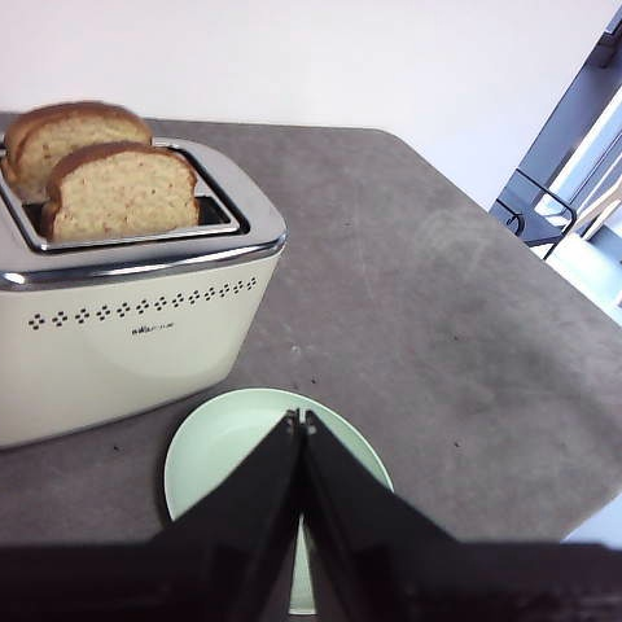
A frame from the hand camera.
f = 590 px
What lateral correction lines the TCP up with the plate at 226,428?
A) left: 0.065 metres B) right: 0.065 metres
A
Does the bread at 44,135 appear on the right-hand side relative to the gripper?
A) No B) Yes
A
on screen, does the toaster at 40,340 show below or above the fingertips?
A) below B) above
B
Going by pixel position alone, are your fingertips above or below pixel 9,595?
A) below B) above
B
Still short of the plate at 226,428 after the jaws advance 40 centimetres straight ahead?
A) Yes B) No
B
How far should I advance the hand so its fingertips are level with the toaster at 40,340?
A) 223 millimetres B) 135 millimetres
A
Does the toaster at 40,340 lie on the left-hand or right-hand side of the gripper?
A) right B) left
B
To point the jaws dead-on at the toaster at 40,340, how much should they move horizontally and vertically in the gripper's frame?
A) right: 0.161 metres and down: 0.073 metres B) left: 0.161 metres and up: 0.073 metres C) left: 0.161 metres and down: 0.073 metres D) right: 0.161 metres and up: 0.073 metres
C
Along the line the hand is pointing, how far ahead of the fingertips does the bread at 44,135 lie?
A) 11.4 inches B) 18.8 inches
A
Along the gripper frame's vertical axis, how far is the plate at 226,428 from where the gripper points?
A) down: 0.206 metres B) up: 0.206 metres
A
